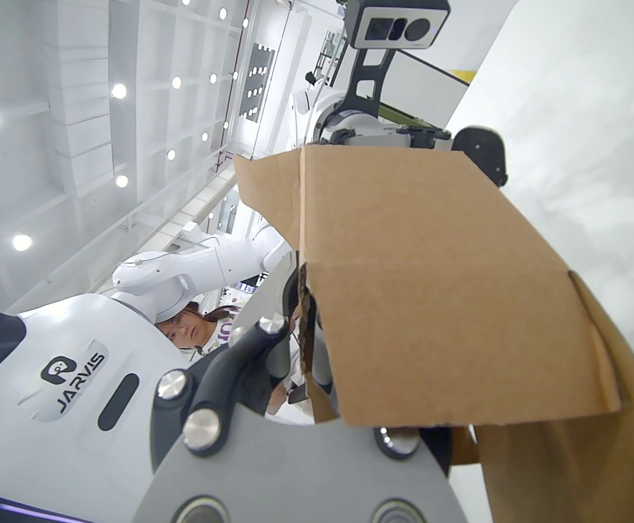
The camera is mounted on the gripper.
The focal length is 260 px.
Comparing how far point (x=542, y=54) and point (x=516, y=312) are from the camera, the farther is point (x=542, y=54).
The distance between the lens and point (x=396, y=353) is 6 centimetres.
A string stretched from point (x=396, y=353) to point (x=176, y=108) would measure 649 centimetres.
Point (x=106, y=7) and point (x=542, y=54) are 552 centimetres apart.
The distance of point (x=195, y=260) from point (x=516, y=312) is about 57 centimetres.
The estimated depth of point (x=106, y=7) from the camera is 311 centimetres.
